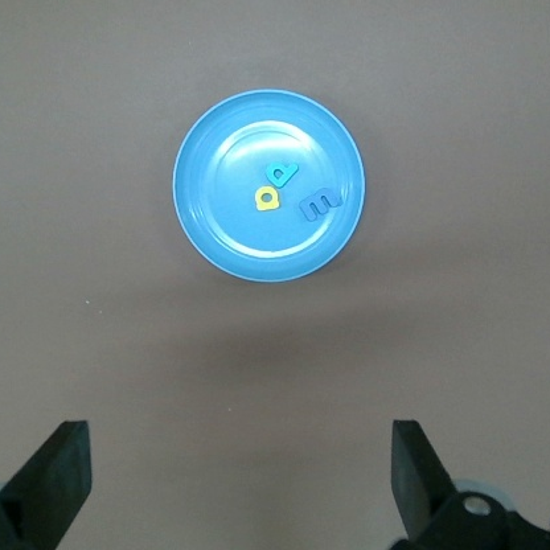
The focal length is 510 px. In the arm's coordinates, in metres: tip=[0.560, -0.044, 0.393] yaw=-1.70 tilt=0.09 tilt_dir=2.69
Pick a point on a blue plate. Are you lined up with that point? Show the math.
Blue plate: pixel (269, 173)
Spot straight below the gripper: (275, 233)
Gap right in the image: about -0.005 m
Gap up in the image: about 0.064 m
Image right, in the arm's axes = (cos(yaw), sin(yaw)) = (cos(-1.70), sin(-1.70)) = (-0.129, -0.992)
Image up, in the arm's axes = (-sin(yaw), cos(yaw)) = (0.992, -0.129)
Move = gap right * image right + gap up * image up = -0.005 * (-0.129, -0.992) + 0.064 * (0.992, -0.129) = (0.064, -0.003) m
New position = tip + move = (0.560, -0.044) + (0.064, -0.003) = (0.624, -0.047) m
Distance to move = sqrt(0.064^2 + (-0.003)^2) = 0.064 m
Lined up (within 0.02 m)? 0.064 >= 0.02, so no
